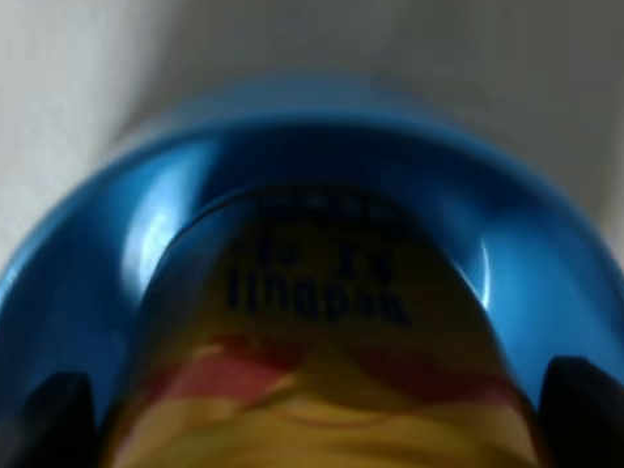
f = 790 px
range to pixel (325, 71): 17cm
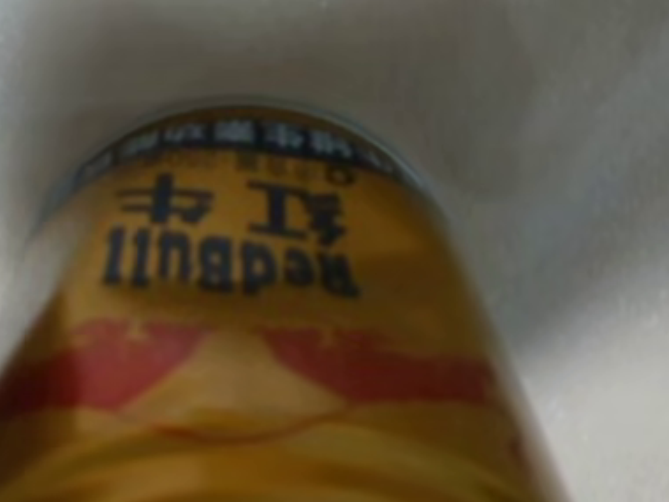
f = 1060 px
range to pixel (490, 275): 16cm
